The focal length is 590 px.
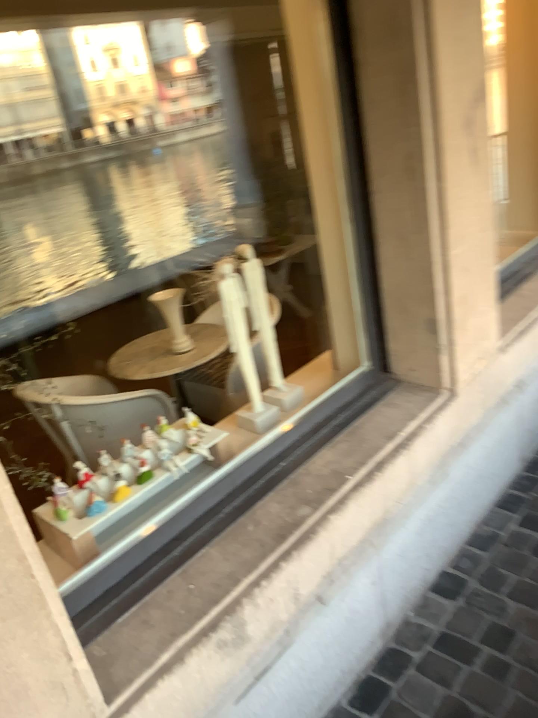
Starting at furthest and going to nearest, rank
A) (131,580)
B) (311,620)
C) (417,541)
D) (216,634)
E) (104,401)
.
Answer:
(104,401) → (417,541) → (311,620) → (131,580) → (216,634)

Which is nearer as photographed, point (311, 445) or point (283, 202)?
point (311, 445)

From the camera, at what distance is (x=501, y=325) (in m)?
2.15

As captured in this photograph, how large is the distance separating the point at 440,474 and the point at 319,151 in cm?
102

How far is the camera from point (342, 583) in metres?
1.42

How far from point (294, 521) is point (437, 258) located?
2.60 feet

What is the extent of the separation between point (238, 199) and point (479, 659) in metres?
3.62

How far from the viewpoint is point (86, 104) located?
3.95 m

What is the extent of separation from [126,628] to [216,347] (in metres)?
2.00

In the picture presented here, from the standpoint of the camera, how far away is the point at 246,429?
186cm

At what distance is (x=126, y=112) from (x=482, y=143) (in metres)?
3.13

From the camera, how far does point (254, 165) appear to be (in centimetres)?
427

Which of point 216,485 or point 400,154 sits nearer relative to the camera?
point 216,485

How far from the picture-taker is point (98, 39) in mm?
3877

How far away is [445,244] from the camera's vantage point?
1.59m

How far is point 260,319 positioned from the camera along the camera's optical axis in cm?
185

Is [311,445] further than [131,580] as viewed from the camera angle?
Yes

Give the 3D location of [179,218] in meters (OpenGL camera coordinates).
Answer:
(-0.69, 1.05, -4.53)

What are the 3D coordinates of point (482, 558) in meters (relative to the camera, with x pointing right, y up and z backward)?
(0.65, -0.61, -1.80)

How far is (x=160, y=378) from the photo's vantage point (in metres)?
2.92

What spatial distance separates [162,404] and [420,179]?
1.74 meters

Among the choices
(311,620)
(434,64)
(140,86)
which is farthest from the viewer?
(140,86)

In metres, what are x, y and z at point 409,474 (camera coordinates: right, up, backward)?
(0.37, -0.31, -1.59)
